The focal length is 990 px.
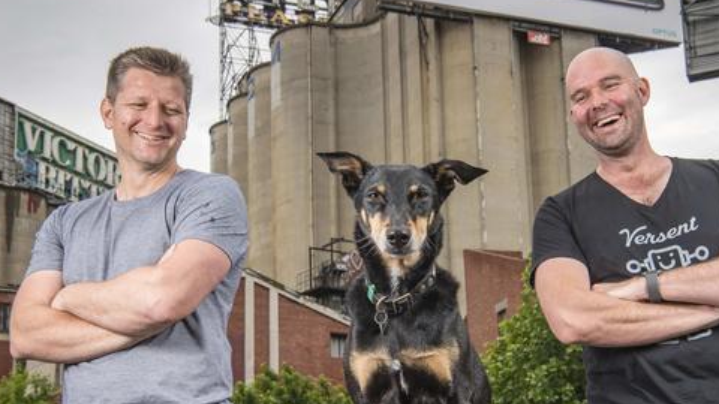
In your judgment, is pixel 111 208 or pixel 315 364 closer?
pixel 111 208

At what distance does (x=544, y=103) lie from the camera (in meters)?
59.0

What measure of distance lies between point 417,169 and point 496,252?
143 feet

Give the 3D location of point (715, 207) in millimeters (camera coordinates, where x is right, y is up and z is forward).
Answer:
(1413, -20, 3874)

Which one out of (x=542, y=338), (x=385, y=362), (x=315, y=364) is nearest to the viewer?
(x=385, y=362)

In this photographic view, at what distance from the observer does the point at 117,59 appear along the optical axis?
12.8ft

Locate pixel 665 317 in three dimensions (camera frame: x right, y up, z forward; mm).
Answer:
(1146, -434, 3644)

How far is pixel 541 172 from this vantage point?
2309 inches

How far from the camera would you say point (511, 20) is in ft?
187

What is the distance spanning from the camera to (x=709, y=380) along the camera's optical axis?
3.55 metres

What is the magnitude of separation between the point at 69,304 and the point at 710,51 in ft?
92.3

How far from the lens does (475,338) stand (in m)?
45.4

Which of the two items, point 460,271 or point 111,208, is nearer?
point 111,208

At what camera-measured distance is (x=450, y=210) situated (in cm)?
5492

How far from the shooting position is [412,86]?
57.9m

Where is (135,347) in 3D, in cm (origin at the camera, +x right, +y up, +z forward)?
(-78, -51, 346)

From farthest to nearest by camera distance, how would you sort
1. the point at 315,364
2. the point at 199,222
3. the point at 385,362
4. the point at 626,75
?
the point at 315,364, the point at 385,362, the point at 626,75, the point at 199,222

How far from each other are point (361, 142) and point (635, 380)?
2283 inches

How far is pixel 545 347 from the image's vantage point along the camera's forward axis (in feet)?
95.3

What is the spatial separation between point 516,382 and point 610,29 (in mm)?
31041

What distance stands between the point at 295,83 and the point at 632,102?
60.1 m

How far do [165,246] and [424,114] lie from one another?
54.0 m

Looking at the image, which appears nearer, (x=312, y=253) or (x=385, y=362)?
(x=385, y=362)
